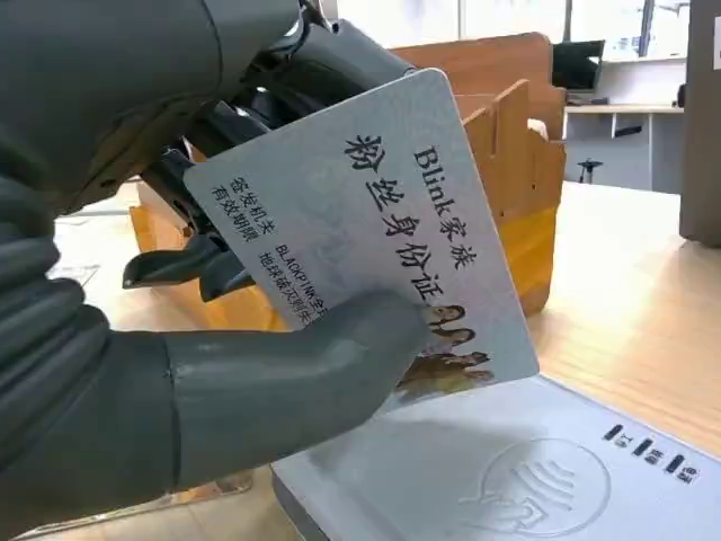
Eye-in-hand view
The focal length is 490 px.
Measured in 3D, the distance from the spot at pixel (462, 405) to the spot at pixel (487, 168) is 105 mm.
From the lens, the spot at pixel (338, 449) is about 132 mm away.
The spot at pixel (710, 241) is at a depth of 325 mm.
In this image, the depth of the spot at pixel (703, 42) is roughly 270 mm.
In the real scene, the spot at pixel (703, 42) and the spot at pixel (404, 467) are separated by 306 mm, point to point.
